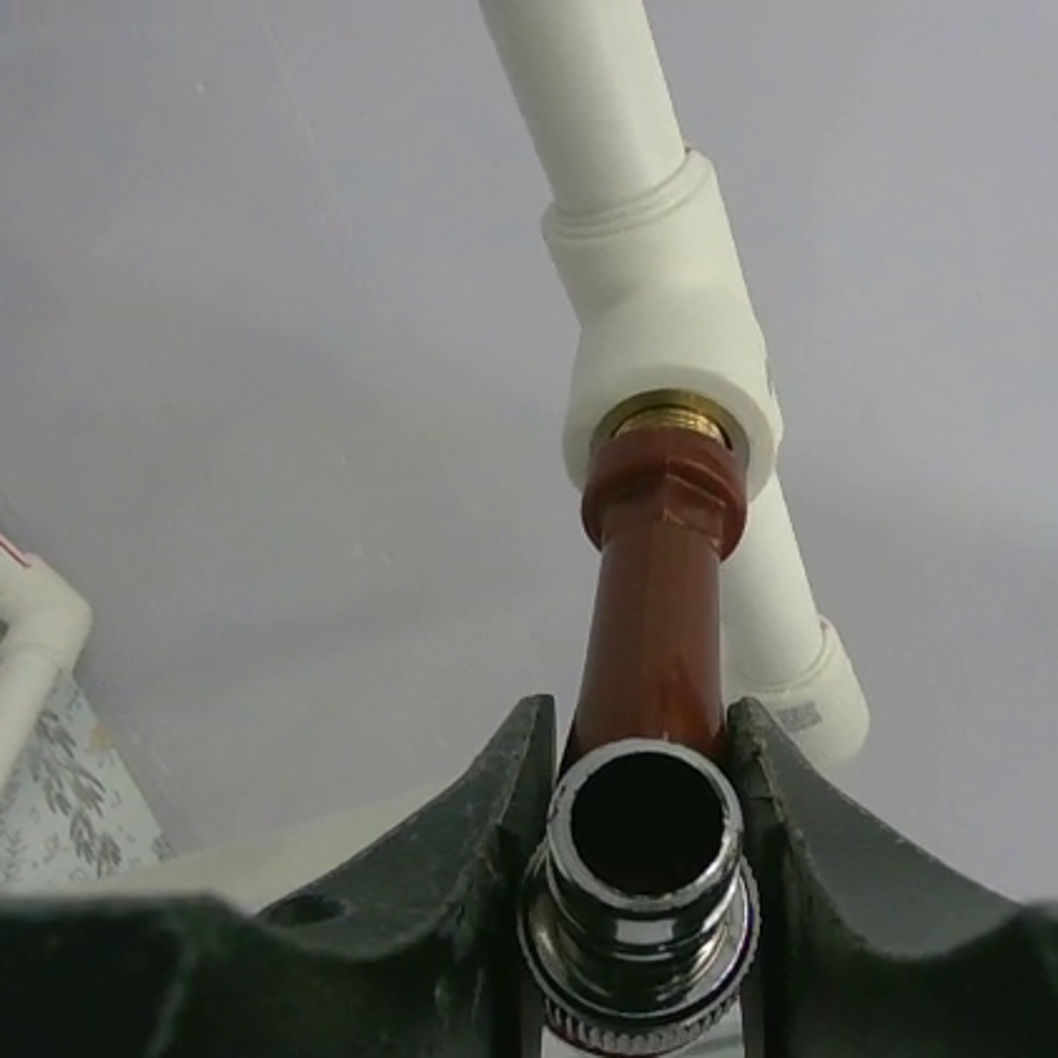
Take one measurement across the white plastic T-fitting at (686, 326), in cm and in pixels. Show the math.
True size ≈ 3.2 cm
Endpoints: (579, 336), (756, 320)
Size in the image = √((756 - 579)² + (336 - 320)²) = 178 px
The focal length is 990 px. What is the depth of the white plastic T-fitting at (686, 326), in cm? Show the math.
Depth = focal length · true size / size in the image = 990 · 3.2 / 178 = 17.8 cm
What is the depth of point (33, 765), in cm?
48.3
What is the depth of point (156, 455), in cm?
49.6
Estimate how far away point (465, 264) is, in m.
0.46
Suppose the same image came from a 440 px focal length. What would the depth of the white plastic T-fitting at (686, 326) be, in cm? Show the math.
Depth = focal length · true size / size in the image = 440 · 3.2 / 178 = 7.9 cm
